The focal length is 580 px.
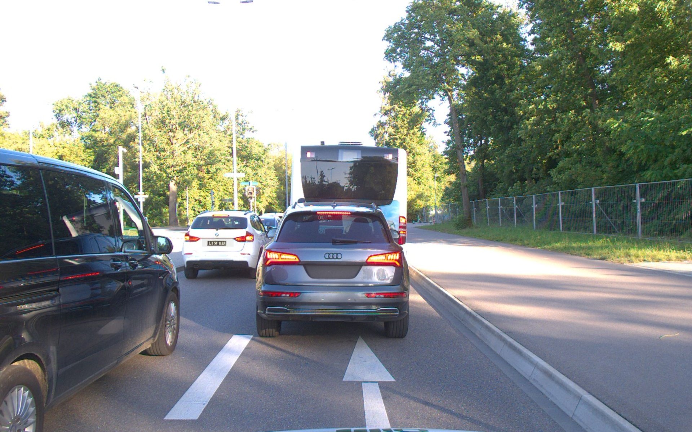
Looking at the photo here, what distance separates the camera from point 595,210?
2338cm

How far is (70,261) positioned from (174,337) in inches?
104

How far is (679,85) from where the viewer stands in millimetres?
21130

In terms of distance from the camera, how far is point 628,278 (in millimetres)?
11100

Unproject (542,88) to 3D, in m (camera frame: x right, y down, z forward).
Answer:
(11.23, -6.98, 34.16)

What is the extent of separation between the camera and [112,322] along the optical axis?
4.53m

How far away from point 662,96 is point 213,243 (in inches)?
764

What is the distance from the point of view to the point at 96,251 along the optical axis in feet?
14.2

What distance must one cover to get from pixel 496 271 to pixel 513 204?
78.5 feet

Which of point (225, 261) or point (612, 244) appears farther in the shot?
point (612, 244)

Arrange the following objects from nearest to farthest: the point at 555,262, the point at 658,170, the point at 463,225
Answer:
the point at 555,262
the point at 658,170
the point at 463,225

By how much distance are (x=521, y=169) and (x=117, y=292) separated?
3607cm

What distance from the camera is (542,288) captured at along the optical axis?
1008cm

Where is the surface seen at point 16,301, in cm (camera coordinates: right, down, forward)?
(-182, 46, 317)

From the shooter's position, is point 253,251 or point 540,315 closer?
point 540,315

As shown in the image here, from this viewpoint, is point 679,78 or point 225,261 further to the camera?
point 679,78

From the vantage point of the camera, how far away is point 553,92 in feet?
95.1

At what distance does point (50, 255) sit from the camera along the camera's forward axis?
3.52 m

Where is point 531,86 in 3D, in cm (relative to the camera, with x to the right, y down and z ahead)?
(1039, -696, 3369)

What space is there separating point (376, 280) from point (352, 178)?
596 centimetres

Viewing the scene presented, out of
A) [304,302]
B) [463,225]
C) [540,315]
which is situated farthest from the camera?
[463,225]

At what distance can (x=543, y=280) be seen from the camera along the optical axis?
1116 cm

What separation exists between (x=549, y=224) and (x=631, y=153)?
7514mm
